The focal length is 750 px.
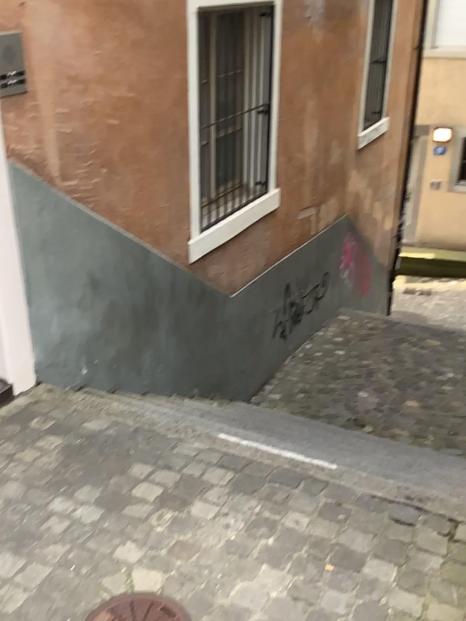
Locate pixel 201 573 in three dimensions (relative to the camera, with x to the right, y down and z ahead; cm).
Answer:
(-9, 78, 218)

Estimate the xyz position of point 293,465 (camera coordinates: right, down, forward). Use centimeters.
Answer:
(23, 58, 278)

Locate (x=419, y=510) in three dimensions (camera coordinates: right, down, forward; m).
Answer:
(0.64, 0.69, 2.57)

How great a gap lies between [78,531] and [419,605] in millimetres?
1063

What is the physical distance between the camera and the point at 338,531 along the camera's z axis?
240 cm

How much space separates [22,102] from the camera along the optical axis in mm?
2987

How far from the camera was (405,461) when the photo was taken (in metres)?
3.74

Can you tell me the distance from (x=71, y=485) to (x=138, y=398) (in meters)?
0.92

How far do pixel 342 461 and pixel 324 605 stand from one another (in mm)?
1500

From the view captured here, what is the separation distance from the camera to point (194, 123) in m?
4.41

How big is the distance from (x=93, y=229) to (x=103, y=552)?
1771 mm

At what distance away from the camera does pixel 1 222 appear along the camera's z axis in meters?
2.92

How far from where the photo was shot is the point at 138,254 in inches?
159

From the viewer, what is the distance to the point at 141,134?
388 cm

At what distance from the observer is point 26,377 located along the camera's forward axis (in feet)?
10.5

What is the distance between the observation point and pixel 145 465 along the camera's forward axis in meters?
2.75
